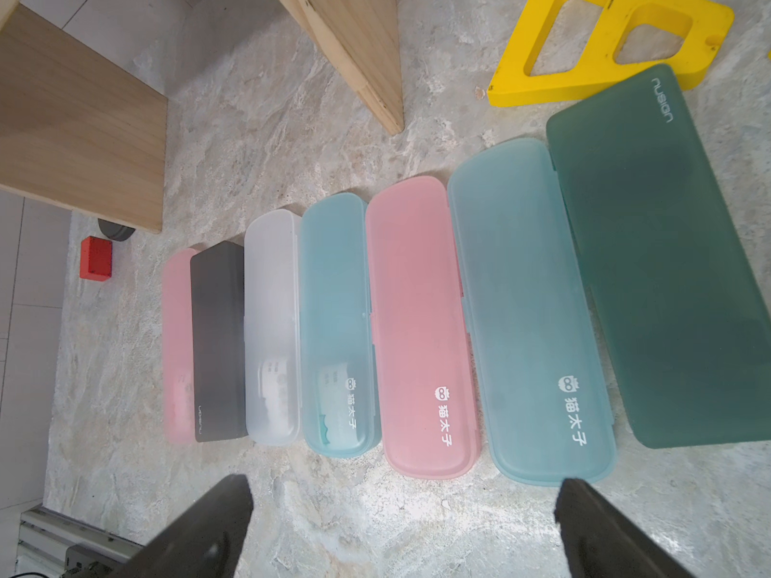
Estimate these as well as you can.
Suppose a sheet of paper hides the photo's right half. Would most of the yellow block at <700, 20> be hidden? yes
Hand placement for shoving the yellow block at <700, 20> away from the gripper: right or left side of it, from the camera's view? left
